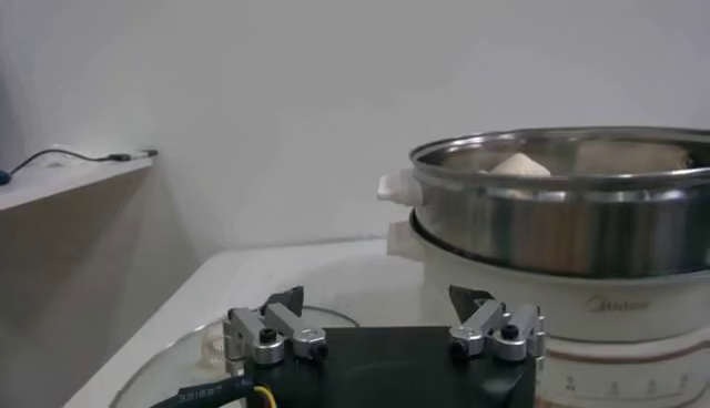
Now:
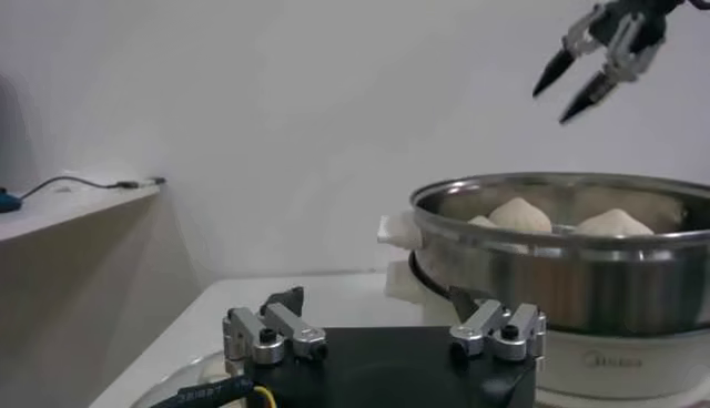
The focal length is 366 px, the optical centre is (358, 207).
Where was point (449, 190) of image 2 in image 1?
[450, 148]
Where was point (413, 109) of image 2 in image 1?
[409, 69]
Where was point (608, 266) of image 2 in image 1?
[613, 207]
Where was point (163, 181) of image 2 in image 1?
[156, 153]
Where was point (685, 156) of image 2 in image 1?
[687, 111]
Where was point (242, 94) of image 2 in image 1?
[232, 59]
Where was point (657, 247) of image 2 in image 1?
[664, 186]
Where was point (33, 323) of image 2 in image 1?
[36, 300]
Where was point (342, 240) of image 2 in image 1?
[340, 207]
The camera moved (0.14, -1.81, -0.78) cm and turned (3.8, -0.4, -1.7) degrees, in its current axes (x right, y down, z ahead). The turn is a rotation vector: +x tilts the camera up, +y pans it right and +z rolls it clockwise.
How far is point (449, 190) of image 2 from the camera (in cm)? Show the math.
Same point in image 1: (450, 148)
Lens distortion: small
Without the rotation = (450, 148) rotated by (-3.8, 0.4, 1.7) degrees = (453, 175)
Disparity in y = 175 - 190 = -15 px
Pixels from centre = 175 - 207 = -32 px
Depth = (focal length × move down - pixels from centre × move ahead) / disparity = (366 × (-1.81) - (-32) × (-0.78)) / (-15) = (-662.46 - 24.96) / (-15) = -687.42 / (-15) = 45.8 cm
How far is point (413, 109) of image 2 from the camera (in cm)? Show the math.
Same point in image 1: (409, 69)
Lens distortion: small
Without the rotation = (409, 69) rotated by (-3.8, 0.4, 1.7) degrees = (414, 98)
Disparity in y = 98 - 109 = -11 px
Pixels from centre = 98 - 207 = -109 px
Depth = (focal length × move down - pixels from centre × move ahead) / disparity = (366 × (-1.81) - (-109) × (-0.78)) / (-11) = (-662.46 - 85.02) / (-11) = -747.48 / (-11) = 68.0 cm
